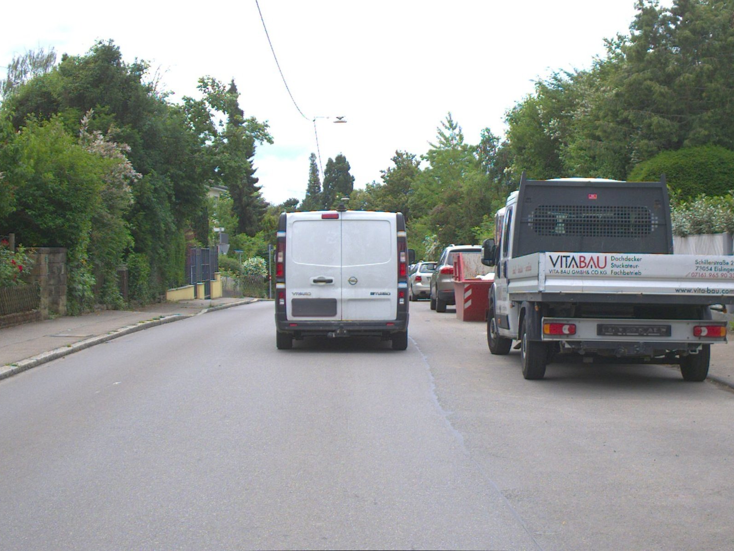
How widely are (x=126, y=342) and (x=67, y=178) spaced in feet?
30.0

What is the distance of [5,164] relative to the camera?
25.5 metres

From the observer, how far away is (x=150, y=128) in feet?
143

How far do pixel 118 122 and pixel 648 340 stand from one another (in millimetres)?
29231

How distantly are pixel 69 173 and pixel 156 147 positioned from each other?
38.9 ft

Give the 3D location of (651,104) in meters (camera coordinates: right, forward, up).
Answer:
(6.18, 34.17, 3.70)

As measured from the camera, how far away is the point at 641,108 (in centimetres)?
3393

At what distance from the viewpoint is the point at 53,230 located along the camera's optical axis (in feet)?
107

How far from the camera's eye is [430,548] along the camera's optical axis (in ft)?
25.2

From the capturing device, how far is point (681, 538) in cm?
786

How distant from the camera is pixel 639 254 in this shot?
15.8m

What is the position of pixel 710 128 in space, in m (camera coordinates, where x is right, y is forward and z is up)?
(7.03, 32.21, 2.99)

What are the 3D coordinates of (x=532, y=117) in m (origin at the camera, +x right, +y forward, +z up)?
(4.70, 44.48, 4.44)

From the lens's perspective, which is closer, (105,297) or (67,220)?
(67,220)

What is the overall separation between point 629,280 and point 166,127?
30.9 metres

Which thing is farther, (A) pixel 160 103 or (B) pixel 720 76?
(A) pixel 160 103

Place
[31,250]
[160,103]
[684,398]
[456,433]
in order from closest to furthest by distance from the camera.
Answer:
[456,433] → [684,398] → [31,250] → [160,103]

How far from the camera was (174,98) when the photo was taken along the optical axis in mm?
46571

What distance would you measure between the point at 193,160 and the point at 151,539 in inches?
1595

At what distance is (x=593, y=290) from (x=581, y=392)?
3.34 ft

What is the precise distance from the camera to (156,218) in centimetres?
4372

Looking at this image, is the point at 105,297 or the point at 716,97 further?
the point at 105,297

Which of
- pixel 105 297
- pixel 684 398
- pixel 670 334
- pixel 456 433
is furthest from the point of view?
pixel 105 297
